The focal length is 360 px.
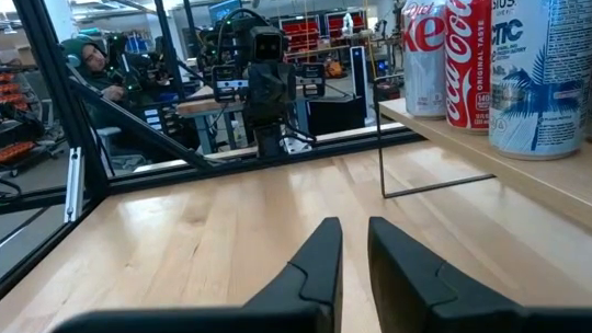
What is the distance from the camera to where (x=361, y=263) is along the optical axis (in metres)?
0.393

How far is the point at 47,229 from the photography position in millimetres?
641

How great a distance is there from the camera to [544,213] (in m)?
0.425

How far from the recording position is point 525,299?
301mm

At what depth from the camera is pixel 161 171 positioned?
0.802m

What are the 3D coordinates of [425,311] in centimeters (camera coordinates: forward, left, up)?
(6.0, -2.3, -2.5)

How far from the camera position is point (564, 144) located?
0.217 m

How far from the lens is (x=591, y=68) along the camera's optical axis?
0.682 feet

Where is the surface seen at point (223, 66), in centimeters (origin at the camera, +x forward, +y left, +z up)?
(57.5, 11.4, 15.8)

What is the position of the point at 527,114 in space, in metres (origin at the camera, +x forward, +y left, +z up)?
(0.219, -0.148, 0.033)

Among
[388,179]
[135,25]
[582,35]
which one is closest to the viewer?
[582,35]

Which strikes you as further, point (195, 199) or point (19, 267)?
point (195, 199)

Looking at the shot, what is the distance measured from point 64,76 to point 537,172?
2.485 ft

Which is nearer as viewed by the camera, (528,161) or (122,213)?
(528,161)

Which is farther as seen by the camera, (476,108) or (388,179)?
(388,179)

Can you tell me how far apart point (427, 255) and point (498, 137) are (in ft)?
0.678

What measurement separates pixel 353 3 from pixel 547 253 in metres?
3.887

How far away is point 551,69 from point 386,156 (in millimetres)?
512

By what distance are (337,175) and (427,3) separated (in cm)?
36.2

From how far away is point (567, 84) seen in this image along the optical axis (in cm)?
20.5

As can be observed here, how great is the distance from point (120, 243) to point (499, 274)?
0.505 metres

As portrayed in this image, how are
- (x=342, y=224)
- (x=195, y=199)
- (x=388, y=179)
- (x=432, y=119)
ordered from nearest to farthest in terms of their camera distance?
(x=432, y=119) → (x=342, y=224) → (x=388, y=179) → (x=195, y=199)

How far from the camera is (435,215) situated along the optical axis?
1.522ft
